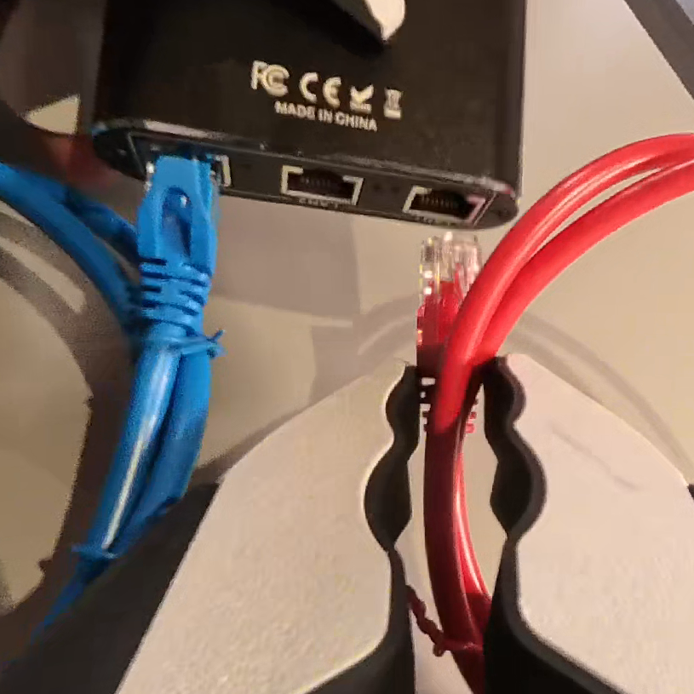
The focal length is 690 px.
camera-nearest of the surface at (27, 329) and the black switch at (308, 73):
the black switch at (308, 73)
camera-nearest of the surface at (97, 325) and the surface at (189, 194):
the surface at (189, 194)
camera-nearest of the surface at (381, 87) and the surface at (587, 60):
the surface at (381, 87)
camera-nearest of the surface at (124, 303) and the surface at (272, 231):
the surface at (124, 303)
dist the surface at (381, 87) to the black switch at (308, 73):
0.013 meters
